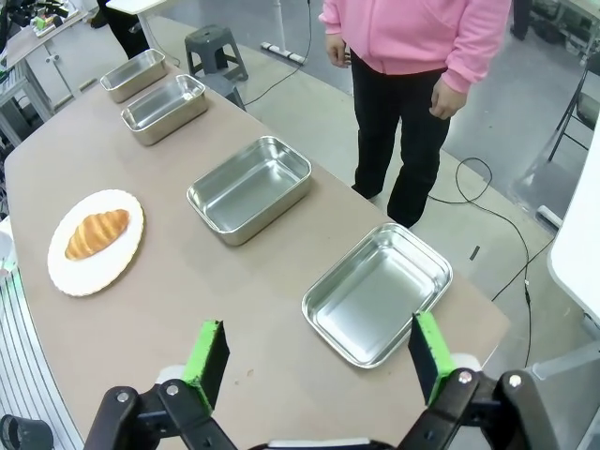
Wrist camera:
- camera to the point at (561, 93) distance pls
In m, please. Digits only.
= 2.1
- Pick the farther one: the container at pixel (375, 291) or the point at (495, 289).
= point at (495, 289)
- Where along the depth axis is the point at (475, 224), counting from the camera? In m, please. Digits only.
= 1.5
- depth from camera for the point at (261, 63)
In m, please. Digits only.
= 2.5
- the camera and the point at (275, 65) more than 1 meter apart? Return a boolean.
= true
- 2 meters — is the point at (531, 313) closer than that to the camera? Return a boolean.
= true
